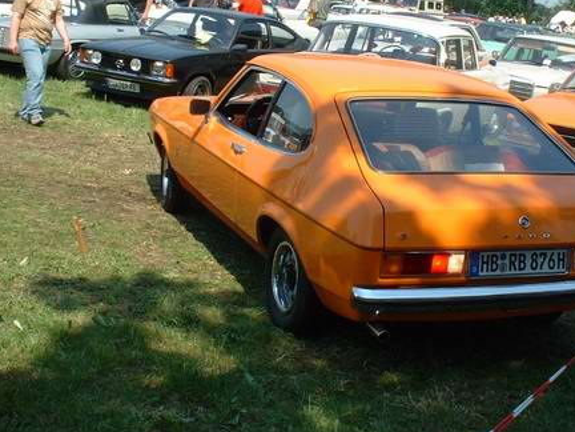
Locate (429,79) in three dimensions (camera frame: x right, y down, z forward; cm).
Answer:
(91, -88, 562)

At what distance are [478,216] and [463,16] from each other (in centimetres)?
3433

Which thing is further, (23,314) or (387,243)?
(23,314)

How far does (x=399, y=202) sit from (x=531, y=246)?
725 millimetres

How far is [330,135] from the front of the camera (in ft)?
16.2

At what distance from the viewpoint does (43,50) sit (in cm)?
1003

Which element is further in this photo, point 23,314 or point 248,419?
point 23,314

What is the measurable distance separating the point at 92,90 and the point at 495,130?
8.39 m

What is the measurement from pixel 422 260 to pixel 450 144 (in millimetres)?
1067

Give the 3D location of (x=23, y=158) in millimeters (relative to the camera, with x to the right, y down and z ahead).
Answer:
(-2650, -582, 8842)

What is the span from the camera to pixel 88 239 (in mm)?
6500

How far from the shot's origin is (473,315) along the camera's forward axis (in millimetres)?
4460

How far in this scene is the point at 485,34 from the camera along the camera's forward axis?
72.4 ft

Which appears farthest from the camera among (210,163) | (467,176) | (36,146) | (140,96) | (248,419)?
(140,96)

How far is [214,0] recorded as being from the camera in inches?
730

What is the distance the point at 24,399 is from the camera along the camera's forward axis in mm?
4034

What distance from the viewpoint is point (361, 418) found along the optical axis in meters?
4.19

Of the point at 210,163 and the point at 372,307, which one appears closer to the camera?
the point at 372,307

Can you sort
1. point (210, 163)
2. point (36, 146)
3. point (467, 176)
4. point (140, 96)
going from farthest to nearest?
point (140, 96) > point (36, 146) > point (210, 163) > point (467, 176)

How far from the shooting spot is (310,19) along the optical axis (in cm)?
2160

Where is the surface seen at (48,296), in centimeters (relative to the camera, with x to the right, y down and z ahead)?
(-144, 48, 534)

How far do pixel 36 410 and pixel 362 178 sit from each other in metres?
1.94

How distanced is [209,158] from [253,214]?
1.01m
